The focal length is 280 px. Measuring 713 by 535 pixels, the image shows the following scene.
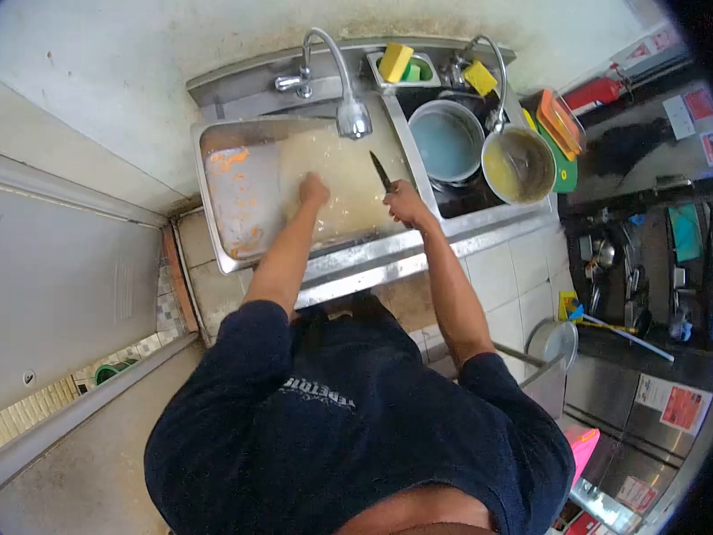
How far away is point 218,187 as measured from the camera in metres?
0.542

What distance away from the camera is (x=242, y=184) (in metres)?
0.585

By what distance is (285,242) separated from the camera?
0.425 m

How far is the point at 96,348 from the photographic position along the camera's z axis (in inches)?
30.86

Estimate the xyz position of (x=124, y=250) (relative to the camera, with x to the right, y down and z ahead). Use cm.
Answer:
(-99.4, -8.0, 87.2)

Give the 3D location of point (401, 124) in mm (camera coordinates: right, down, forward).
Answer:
(125, -375, 653)

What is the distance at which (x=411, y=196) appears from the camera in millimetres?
484

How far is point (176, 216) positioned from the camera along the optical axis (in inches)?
45.20

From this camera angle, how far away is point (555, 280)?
1.703 m

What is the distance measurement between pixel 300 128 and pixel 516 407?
29.04 inches

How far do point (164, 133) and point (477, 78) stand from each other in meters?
0.957

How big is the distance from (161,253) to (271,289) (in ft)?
4.066

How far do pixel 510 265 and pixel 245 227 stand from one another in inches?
65.00

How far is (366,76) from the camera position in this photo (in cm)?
61.9

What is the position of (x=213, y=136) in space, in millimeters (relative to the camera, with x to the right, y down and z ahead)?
(-301, -287, 485)

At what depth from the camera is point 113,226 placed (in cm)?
79.0

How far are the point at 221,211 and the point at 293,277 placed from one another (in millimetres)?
275

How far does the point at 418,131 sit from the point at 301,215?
0.726 m
